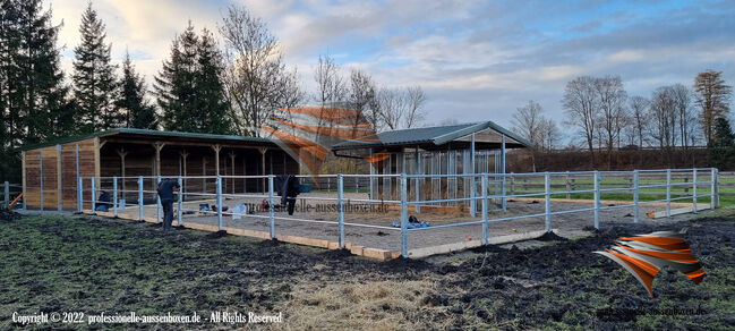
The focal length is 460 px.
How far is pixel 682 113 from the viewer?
43.4m

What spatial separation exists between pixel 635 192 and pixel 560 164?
126 ft

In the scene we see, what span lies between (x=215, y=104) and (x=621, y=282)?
3024cm

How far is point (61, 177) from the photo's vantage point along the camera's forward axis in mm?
16438

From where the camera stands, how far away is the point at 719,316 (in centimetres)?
373

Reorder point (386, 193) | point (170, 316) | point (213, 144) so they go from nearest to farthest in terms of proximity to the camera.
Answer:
point (170, 316) → point (386, 193) → point (213, 144)

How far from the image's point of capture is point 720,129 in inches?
1454

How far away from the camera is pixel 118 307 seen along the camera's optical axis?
4.26 m

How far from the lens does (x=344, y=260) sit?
21.2 feet

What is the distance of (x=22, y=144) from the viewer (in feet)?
82.1

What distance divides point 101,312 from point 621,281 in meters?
5.14

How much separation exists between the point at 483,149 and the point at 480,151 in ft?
3.22

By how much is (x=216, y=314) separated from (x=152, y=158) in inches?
742

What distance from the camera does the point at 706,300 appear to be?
4211 mm

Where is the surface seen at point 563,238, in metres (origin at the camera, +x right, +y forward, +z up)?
(3.31, 7.80, -1.23)

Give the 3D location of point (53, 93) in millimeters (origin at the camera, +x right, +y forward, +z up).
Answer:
(-17394, 25625, 3988)

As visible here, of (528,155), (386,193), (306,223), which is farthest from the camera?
(528,155)

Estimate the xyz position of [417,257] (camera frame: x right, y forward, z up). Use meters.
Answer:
(0.68, 6.30, -1.26)

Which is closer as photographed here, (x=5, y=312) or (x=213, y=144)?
(x=5, y=312)

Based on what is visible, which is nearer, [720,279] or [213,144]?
[720,279]

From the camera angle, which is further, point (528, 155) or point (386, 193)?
point (528, 155)

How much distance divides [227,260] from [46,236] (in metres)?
5.39

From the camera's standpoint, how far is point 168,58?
34.2 meters
